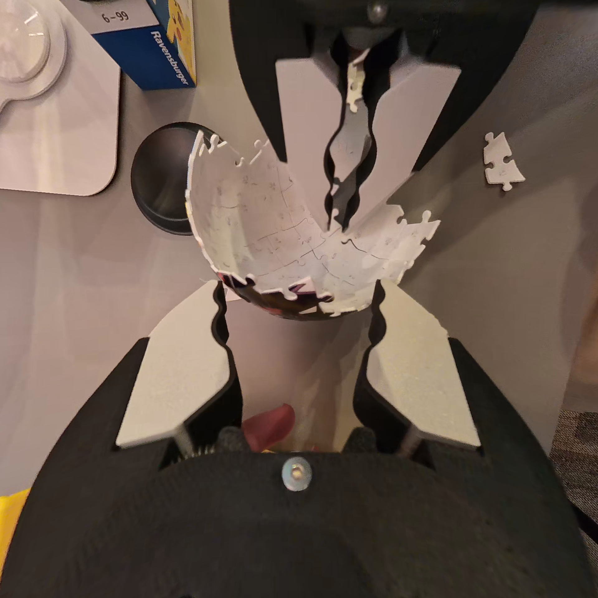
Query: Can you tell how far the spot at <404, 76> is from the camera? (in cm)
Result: 8.9 centimetres.
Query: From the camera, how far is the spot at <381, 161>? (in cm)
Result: 11.6 centimetres.
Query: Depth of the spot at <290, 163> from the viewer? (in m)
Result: 0.123 metres.
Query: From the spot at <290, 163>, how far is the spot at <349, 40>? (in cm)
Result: 5.0 centimetres.
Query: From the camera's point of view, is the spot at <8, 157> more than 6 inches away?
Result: Yes.
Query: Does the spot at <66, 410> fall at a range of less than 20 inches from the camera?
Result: Yes.
